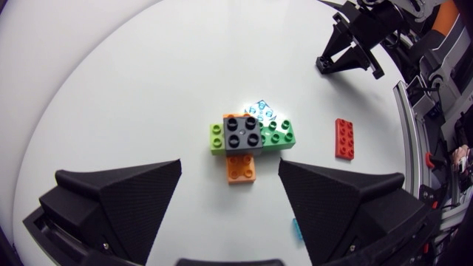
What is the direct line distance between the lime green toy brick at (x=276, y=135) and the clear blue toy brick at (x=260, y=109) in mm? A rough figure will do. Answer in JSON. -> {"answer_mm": 52}
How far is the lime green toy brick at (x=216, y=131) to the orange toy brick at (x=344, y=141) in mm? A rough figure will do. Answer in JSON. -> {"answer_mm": 185}
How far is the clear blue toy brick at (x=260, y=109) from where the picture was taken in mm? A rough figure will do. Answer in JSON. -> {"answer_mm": 221}
